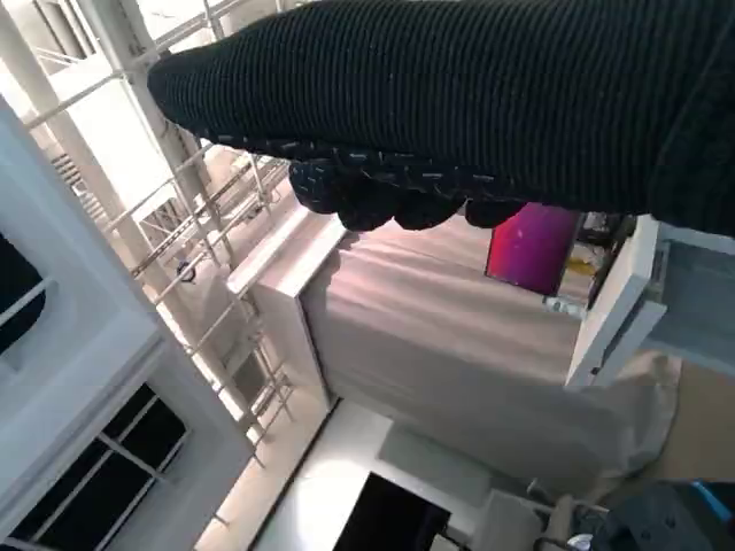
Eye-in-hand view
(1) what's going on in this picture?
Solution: a dark ribbed glove or gripper cover stretches across the top of a tilted indoor view with white metal bars, pale fabric, an open drawer and a pink-purple screen or panel.
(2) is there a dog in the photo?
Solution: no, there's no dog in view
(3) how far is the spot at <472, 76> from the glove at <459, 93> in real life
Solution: 0.3 cm.
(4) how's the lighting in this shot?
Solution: it's uneven, with bright, washed-out areas on the upper left and much darker parts elsewhere.
